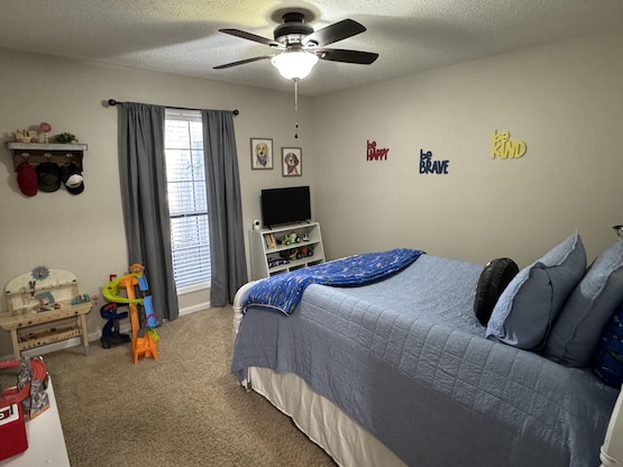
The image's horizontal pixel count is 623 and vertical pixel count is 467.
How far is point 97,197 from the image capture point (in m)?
3.09

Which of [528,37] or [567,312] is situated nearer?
[567,312]

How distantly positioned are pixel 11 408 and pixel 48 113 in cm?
246

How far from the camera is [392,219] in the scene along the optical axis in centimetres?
395

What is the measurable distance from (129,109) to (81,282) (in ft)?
5.31

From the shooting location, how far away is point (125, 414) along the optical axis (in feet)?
7.27

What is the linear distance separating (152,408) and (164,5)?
8.07 feet

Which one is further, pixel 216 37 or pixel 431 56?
pixel 431 56

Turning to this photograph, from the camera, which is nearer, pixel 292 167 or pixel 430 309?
pixel 430 309

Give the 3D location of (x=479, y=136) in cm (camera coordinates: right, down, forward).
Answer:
(149, -86, 314)

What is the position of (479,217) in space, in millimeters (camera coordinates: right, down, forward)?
(1532, -148, 3227)

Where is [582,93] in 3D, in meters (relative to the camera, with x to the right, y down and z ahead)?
(1.96, -1.01, 2.59)

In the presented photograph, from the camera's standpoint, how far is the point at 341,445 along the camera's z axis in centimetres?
183

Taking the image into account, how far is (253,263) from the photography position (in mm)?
4206

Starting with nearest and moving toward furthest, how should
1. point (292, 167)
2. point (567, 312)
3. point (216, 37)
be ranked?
point (567, 312) < point (216, 37) < point (292, 167)

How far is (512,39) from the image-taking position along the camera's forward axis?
261 cm

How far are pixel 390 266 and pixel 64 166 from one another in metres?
2.79

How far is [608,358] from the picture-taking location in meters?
1.19

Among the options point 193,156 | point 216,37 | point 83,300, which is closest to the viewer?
point 216,37

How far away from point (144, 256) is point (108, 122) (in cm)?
126

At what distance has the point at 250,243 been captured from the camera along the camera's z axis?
4.17 m

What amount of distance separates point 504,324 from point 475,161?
218cm

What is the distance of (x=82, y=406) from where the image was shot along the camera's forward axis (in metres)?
2.28
